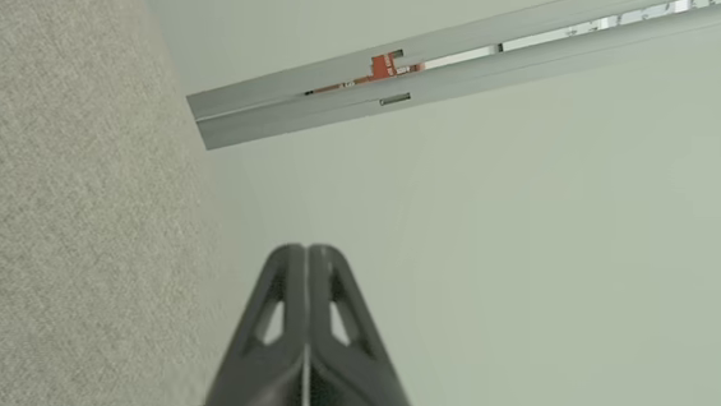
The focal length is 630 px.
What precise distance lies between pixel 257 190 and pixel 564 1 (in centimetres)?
40.5

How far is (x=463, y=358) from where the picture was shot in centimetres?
90.2

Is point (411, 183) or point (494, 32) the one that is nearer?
point (494, 32)

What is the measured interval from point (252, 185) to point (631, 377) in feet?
1.972

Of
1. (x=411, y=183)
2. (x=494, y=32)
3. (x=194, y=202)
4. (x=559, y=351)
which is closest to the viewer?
(x=194, y=202)

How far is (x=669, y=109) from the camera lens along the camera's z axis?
73.1 cm

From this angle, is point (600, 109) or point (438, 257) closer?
point (600, 109)

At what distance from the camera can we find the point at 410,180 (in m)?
0.773

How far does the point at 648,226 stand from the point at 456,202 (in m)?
0.237

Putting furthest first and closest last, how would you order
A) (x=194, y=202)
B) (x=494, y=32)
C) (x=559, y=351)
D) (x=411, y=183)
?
(x=559, y=351), (x=411, y=183), (x=494, y=32), (x=194, y=202)

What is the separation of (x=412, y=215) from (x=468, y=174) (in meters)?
0.085

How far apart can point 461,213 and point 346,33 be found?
0.266 m

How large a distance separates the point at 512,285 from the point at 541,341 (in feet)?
0.351

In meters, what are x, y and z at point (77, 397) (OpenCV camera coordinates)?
(-0.104, 0.072, 0.215)

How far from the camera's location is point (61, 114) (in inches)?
9.56

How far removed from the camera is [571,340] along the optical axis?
0.885 m

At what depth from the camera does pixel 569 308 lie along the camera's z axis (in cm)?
86.0

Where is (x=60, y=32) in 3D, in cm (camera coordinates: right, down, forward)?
(-12.8, -7.4, 25.4)

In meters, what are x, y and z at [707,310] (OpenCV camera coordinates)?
(0.454, 0.142, 0.858)

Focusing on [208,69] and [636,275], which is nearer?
[208,69]

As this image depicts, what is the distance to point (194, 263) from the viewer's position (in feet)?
1.115

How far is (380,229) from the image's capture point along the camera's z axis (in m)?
0.805

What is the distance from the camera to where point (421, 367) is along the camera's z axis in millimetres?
913
